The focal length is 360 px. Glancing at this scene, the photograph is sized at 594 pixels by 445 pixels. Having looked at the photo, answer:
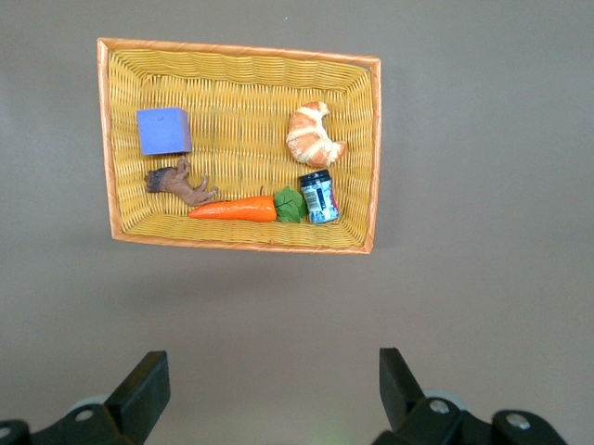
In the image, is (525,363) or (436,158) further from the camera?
(525,363)

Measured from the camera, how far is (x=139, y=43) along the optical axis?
1.566 ft

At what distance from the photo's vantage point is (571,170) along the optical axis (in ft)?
1.949

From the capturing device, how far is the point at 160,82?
54.5 cm

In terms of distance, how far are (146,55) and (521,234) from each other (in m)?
0.652

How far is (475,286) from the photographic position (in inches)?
24.44

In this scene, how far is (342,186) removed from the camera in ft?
1.919

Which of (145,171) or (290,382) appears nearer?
(145,171)

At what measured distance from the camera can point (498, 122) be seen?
579 mm

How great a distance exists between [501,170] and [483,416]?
453 mm

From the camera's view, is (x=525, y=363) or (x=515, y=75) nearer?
(x=515, y=75)

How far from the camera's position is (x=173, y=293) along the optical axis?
0.605 meters

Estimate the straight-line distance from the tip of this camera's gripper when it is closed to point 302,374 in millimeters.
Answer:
513

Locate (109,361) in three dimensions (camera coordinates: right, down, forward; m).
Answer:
(-0.331, 0.239, 0.619)

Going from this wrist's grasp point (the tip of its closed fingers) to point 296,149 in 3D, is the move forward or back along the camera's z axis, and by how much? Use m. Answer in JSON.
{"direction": "forward", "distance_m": 0.373}

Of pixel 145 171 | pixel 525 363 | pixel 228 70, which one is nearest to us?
pixel 228 70

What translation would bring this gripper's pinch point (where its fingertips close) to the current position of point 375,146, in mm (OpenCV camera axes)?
(122, -172, 358)

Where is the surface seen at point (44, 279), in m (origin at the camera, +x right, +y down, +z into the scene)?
(-0.426, 0.093, 0.595)

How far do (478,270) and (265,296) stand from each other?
1.209 ft

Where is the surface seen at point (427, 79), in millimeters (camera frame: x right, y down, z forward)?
(203, -230, 566)

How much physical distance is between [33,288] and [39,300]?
0.022 meters

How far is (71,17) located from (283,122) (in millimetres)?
356

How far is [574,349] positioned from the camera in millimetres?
645

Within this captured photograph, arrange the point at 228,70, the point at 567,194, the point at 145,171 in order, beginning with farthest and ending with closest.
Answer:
the point at 567,194 → the point at 145,171 → the point at 228,70

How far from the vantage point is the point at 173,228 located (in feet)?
1.810

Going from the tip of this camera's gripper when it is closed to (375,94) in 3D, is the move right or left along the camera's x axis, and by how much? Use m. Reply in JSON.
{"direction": "right", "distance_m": 0.119}

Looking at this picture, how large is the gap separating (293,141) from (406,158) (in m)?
0.190
